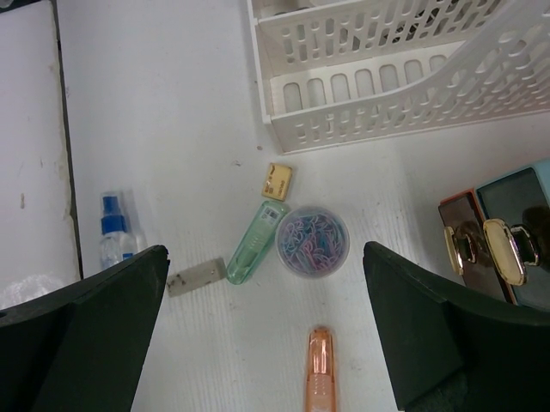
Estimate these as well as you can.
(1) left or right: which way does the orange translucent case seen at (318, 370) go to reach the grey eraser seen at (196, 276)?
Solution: left
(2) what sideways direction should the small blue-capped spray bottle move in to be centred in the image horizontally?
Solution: right
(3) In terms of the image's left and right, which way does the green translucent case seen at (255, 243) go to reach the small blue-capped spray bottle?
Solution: left
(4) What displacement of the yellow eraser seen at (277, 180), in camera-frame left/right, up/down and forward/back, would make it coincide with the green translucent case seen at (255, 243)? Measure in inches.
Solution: 0.8 in to the left, 2.3 in down, 0.2 in back
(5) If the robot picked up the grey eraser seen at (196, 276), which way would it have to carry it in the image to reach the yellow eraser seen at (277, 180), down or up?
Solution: up
